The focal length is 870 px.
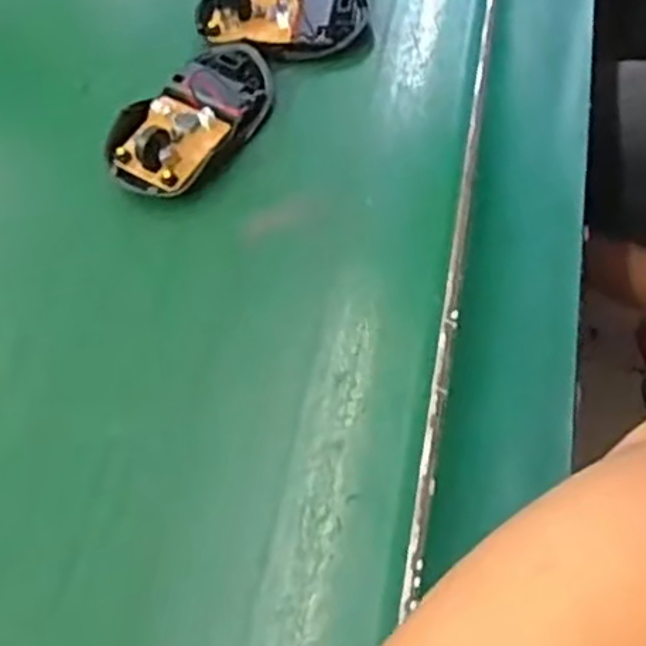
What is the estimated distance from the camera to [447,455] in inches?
13.56

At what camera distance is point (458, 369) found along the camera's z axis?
36.0 centimetres

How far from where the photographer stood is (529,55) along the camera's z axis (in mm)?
433

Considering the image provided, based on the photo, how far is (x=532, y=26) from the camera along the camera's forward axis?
443 millimetres

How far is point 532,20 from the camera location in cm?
44.5

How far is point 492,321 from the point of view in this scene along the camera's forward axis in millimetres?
367

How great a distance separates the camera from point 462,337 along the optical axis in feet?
1.198

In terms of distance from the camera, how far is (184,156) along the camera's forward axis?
0.419 meters
